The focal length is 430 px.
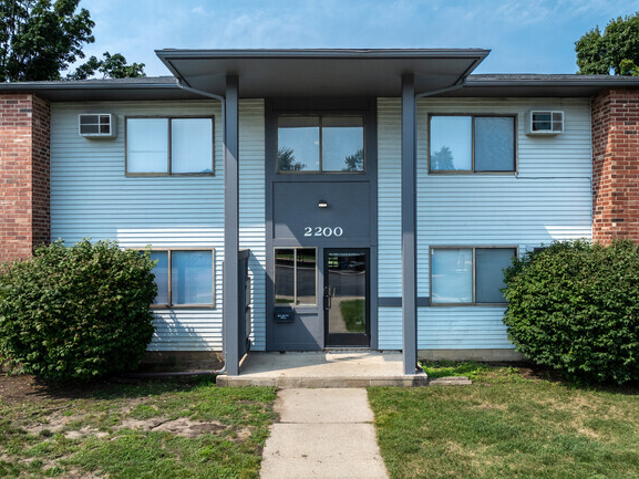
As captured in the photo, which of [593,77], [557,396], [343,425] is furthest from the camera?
[593,77]

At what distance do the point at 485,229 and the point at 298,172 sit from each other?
3704mm

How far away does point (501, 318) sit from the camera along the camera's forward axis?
8059 mm

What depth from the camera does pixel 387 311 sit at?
804 cm

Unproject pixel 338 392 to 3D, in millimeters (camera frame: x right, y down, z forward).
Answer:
(280, 2270, 6372)

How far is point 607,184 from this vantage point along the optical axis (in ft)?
25.2

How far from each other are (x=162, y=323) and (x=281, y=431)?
3.93 meters

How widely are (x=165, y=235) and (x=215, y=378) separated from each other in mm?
2860

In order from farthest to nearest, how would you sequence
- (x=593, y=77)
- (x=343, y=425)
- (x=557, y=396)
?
1. (x=593, y=77)
2. (x=557, y=396)
3. (x=343, y=425)

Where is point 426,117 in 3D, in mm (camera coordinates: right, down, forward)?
(2035, -2308, 8119)

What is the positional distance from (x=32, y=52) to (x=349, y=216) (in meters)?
18.4

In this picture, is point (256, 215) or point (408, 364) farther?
point (256, 215)

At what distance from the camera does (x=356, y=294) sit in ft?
26.6

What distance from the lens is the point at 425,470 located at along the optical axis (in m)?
4.18

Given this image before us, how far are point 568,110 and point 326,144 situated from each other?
15.2 ft

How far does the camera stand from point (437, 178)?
26.6ft

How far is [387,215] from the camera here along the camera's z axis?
810cm

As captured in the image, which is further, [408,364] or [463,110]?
[463,110]

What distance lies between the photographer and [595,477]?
160 inches

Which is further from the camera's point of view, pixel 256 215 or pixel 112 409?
pixel 256 215

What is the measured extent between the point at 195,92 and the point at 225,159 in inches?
55.3

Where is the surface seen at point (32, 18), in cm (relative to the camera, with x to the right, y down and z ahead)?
(-1252, -967, 1870)

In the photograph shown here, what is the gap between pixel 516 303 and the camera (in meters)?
7.22
